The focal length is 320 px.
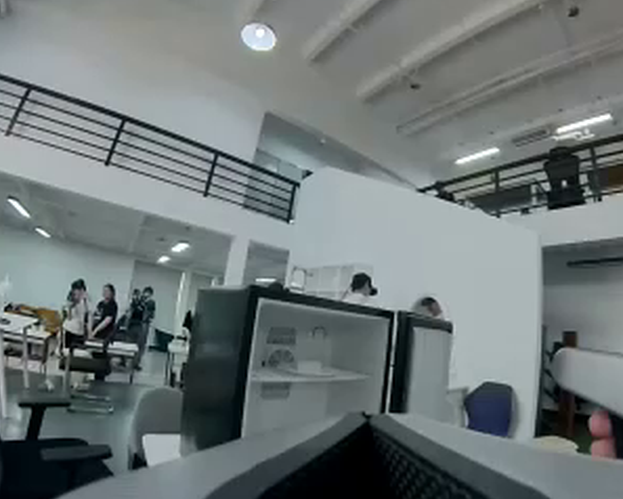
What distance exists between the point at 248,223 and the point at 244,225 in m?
0.080

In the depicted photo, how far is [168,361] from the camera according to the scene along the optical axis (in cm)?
456.1

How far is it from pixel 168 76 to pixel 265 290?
5152 millimetres

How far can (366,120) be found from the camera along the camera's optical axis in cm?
636.1

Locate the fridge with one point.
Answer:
[298, 359]

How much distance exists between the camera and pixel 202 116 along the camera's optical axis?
4.736 metres

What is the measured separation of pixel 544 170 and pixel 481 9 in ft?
9.007

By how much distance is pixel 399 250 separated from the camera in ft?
10.635

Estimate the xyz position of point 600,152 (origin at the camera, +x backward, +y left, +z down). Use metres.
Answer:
(-2.867, -3.532, -1.297)

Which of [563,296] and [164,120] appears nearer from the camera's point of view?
[563,296]

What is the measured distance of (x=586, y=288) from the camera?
313.9cm

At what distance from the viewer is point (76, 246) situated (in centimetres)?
465.5

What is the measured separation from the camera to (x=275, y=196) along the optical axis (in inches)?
208.20

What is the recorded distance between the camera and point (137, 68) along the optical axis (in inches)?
165.58

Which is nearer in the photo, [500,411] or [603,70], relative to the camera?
[500,411]

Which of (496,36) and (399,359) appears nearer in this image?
(399,359)

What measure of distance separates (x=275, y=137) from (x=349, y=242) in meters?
2.834

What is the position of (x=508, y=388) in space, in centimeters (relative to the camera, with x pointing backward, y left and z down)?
(-194.5, -144.9, 105.8)
